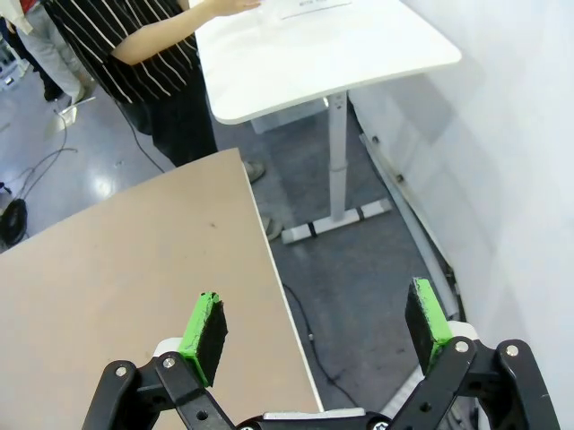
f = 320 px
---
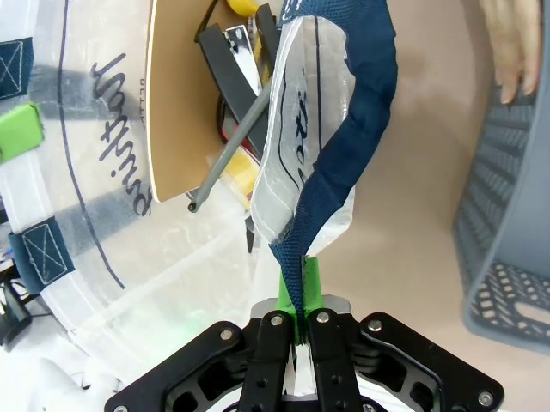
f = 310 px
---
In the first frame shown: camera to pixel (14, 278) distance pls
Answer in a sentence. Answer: The z-distance from the camera to pixel (14, 278) is 0.499 m.
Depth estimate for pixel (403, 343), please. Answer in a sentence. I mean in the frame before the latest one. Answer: The z-distance from the camera to pixel (403, 343) is 1.227 m.
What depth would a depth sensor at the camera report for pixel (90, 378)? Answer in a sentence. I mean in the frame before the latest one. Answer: Along the camera's viewing axis, pixel (90, 378) is 0.404 m out.
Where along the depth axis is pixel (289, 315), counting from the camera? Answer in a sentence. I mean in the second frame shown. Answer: Measured from the camera, pixel (289, 315) is 0.108 m away.
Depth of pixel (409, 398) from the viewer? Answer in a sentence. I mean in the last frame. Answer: The image puts pixel (409, 398) at a depth of 0.085 m.
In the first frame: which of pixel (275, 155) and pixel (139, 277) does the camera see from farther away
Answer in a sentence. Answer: From the camera's viewpoint, the farther of pixel (275, 155) and pixel (139, 277) is pixel (275, 155).
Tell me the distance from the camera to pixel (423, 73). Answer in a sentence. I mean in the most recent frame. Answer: From the lens, pixel (423, 73) is about 0.260 m away.
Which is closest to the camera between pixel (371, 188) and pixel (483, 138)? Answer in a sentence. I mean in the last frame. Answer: Of the two, pixel (371, 188) and pixel (483, 138), the one nearest the camera is pixel (483, 138).
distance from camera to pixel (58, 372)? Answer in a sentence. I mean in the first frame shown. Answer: The camera sees pixel (58, 372) at a depth of 0.406 m.
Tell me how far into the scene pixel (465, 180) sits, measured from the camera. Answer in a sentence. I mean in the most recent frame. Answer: Judging by eye, pixel (465, 180) is 0.270 m from the camera.
